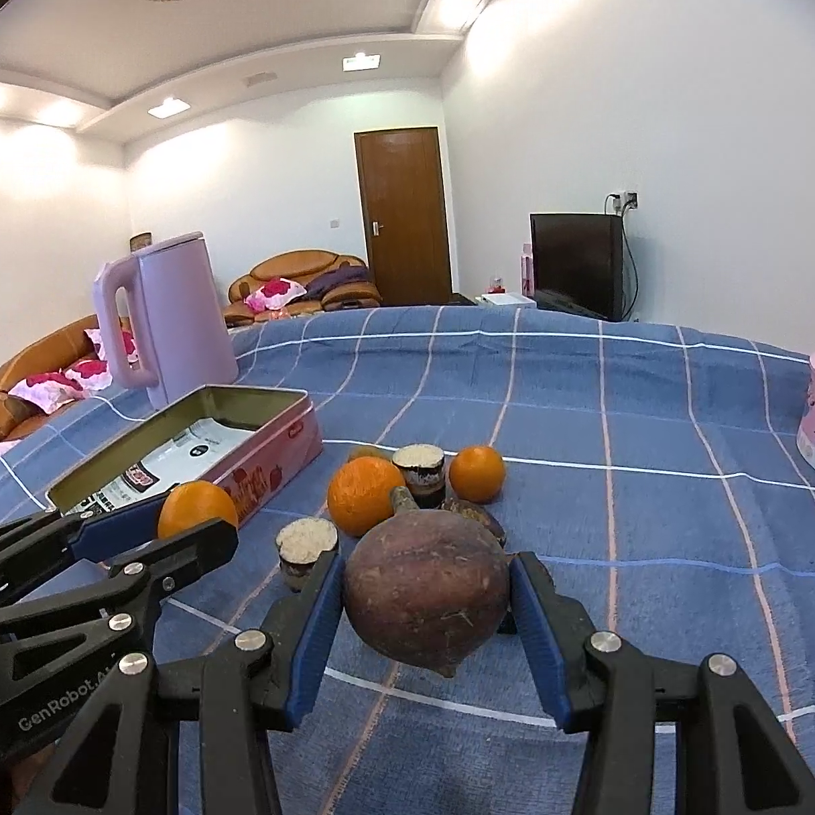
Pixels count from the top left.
the large purple-brown fruit near column 428, row 574 depth from viewpoint (inches): 3.9
depth to the orange near column 477, row 472 (inches): 9.6
the large purple-brown fruit near column 428, row 574 measured width (inches): 1.8
